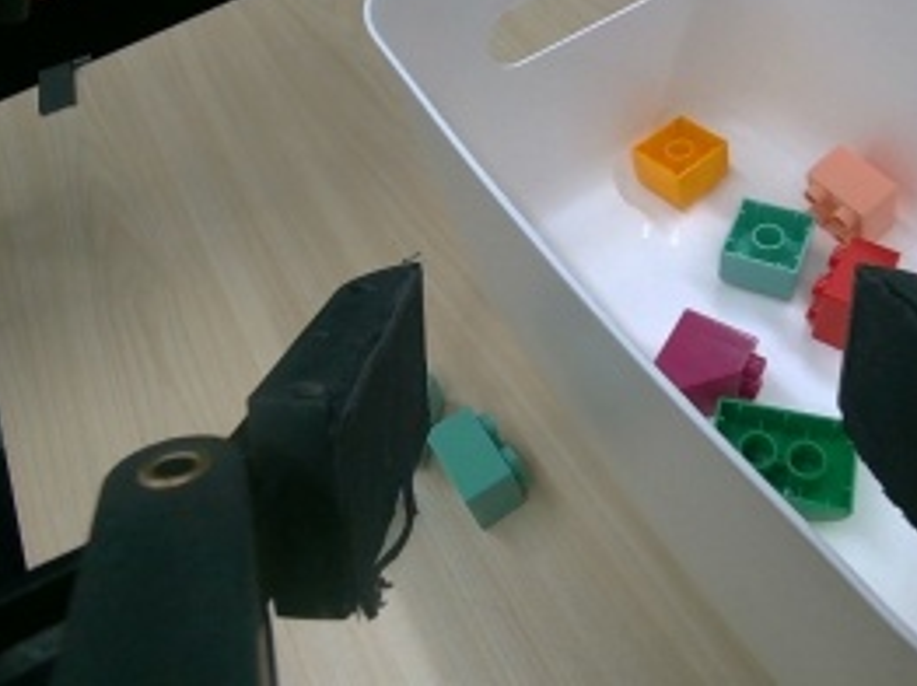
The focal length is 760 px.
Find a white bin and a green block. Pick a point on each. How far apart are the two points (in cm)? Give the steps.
White bin: pixel (887, 12), depth: about 28.1 cm
Green block: pixel (796, 446), depth: about 25.5 cm
Offset in the image plane: about 16.1 cm
Depth offset = 28.1 - 25.5 = 2.6 cm
Distance = sqrt(offset in the image plane^2 + depth offset^2) = sqrt(16.1^2 + 2.6^2) = 16.3 cm
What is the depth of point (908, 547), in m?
0.26
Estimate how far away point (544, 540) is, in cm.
27.5
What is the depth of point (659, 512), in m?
0.24
